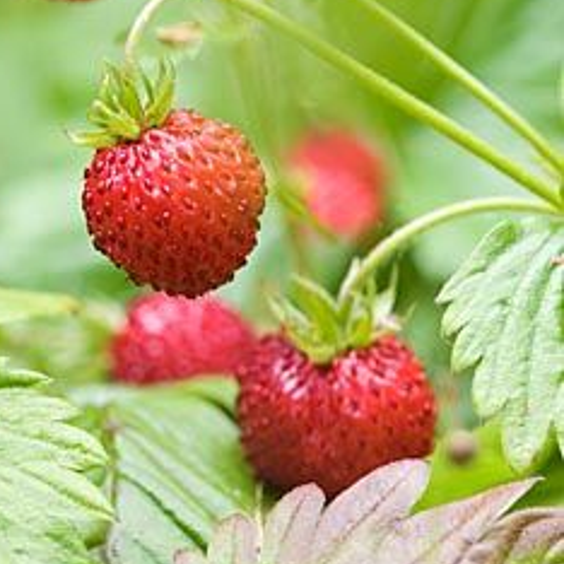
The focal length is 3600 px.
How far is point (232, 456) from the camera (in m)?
0.28
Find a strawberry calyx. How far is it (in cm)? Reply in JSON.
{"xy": [333, 319], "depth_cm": 27.0}
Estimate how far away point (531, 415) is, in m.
0.26
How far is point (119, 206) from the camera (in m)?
0.26
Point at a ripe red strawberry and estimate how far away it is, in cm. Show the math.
Pixel: (331, 413)
Edge pixels: (239, 420), (435, 406)
Size in the image = √((435 − 239)² + (420 − 406)²) = 196 px
Actual size ≈ 1.5 cm
Distance = focal length × actual size ÷ size in the image = 3600 × 1.5 ÷ 196 = 27.6 cm
